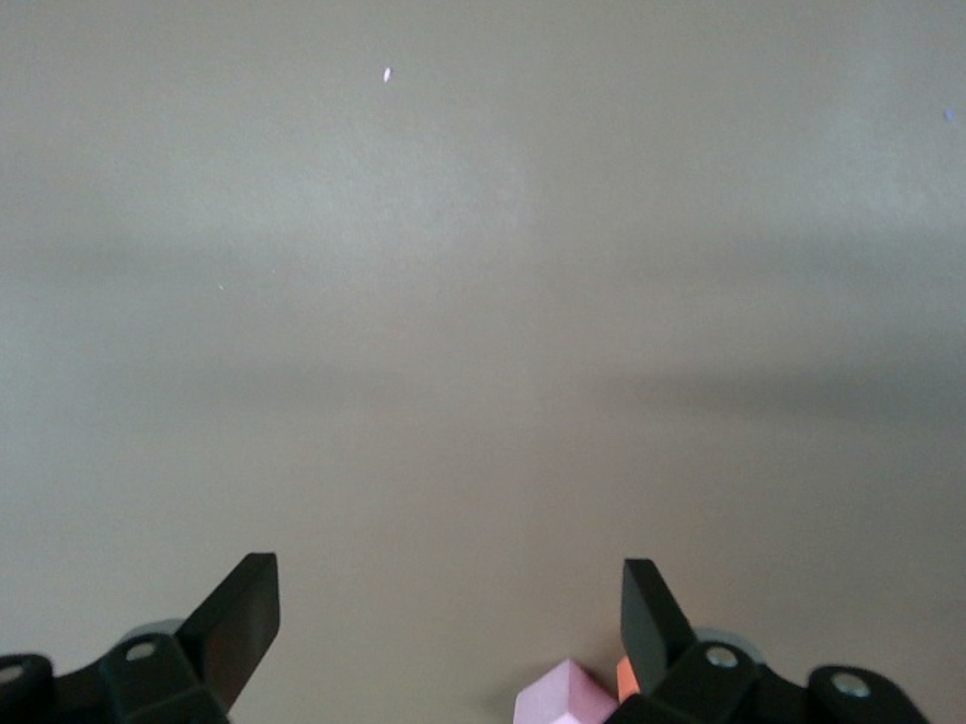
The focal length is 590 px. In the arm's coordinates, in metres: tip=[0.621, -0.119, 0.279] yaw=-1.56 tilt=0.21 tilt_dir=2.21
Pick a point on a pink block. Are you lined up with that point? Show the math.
Pink block: at (565, 697)
Spot straight below the gripper: (537, 373)
Offset right in the picture ~ 0.023 m
Offset up in the picture ~ -0.251 m
Picture right, in the arm's axes = (cos(yaw), sin(yaw)) = (cos(-1.56), sin(-1.56)) = (0.011, -1.000)
Picture up, in the arm's axes = (-sin(yaw), cos(yaw)) = (1.000, 0.011)
Move = offset right * picture right + offset up * picture up = 0.023 * (0.011, -1.000) + (-0.251) * (1.000, 0.011) = (-0.251, -0.026) m
New position = tip + move = (0.621, -0.119) + (-0.251, -0.026) = (0.370, -0.145) m
Distance to move = sqrt((-0.251)**2 + (-0.026)**2) = 0.252 m
Lined up (within 0.02 m)? 0.252 >= 0.02, so no
